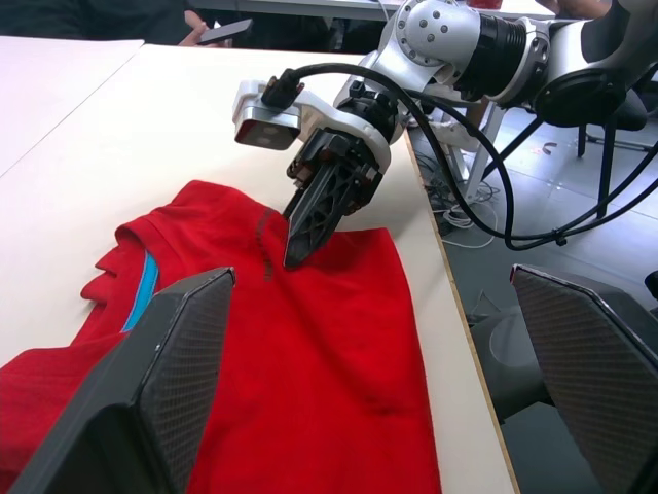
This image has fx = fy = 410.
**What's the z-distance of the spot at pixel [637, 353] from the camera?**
0.062 m.

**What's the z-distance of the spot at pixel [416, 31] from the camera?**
0.270 m.

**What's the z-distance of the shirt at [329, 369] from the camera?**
0.227 m.

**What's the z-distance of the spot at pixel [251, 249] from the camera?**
0.288 m.

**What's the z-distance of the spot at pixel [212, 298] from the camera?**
0.086 m.

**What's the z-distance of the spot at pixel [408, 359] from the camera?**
0.229 m.

